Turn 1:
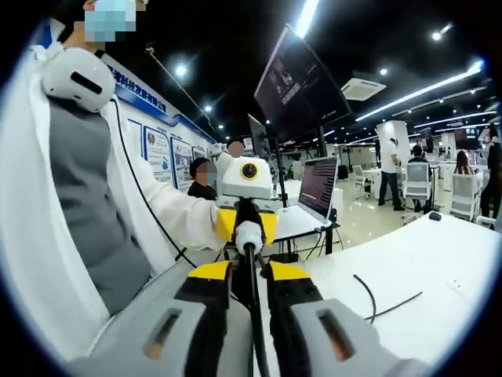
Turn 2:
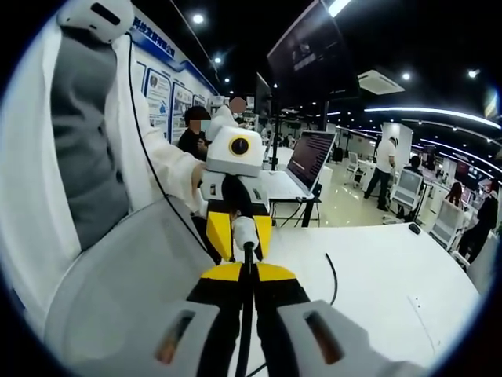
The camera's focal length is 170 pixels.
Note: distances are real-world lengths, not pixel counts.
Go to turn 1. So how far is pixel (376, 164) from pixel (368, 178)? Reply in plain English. Close to 4.5 feet.
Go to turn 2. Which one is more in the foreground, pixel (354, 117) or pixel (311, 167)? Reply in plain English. Pixel (311, 167), by the look of it.
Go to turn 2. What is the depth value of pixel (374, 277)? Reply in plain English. Maybe 1.2 feet.
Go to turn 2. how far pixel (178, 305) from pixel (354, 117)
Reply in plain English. Looks like 20.0 feet.
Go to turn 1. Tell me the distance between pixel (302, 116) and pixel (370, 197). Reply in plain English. It's about 14.3 feet.
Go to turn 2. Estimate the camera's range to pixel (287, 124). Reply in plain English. Around 15.3 feet.
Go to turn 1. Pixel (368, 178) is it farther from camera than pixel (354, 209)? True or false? True
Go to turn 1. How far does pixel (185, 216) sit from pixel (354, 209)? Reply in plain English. Roughly 12.3 feet in a straight line.
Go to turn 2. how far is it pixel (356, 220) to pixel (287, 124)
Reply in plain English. Around 11.6 feet, point to point.
